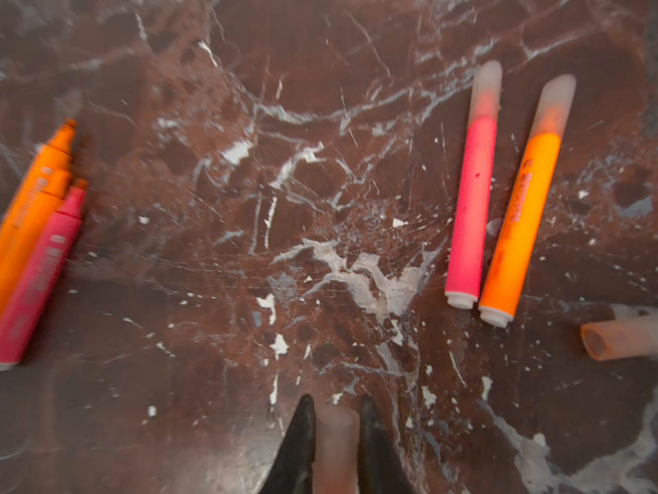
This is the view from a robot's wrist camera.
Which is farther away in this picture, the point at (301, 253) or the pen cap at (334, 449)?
the point at (301, 253)
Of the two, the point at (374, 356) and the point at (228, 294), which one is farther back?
the point at (228, 294)
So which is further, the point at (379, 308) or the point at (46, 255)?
the point at (46, 255)
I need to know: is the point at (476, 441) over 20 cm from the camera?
nope
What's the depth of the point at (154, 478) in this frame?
15.3 cm
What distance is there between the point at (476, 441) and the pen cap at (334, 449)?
9.1 cm
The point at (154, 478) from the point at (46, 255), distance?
15.0 cm
